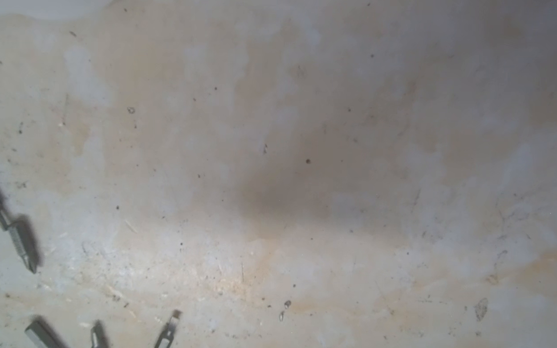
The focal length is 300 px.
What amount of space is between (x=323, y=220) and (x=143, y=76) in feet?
0.329

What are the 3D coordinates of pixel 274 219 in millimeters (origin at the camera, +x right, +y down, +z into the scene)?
(-3, 20, 142)

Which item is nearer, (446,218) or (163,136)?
(163,136)

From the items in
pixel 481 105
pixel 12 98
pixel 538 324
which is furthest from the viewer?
pixel 538 324

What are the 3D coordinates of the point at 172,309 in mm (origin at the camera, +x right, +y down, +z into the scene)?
(-54, 64, 144)

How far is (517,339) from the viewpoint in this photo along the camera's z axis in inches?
6.94

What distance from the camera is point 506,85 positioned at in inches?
5.70

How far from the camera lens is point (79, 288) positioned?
134mm

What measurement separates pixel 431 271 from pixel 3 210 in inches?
8.16

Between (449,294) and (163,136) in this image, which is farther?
(449,294)

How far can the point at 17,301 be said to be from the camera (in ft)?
0.431

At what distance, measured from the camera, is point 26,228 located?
125 millimetres

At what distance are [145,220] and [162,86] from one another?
0.057m

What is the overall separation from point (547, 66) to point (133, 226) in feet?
0.636

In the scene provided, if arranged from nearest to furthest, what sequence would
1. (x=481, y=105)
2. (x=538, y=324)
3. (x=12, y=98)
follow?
(x=12, y=98)
(x=481, y=105)
(x=538, y=324)

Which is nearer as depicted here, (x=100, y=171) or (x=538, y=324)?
(x=100, y=171)

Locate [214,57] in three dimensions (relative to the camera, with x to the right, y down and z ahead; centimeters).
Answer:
(-2.7, -4.5, 12.3)

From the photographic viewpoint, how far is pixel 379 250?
15.3cm

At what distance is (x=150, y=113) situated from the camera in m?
0.124

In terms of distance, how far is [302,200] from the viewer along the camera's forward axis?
0.465 feet

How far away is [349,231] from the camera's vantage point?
0.148 meters

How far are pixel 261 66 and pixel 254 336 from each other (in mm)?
124

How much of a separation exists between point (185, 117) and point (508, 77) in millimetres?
140
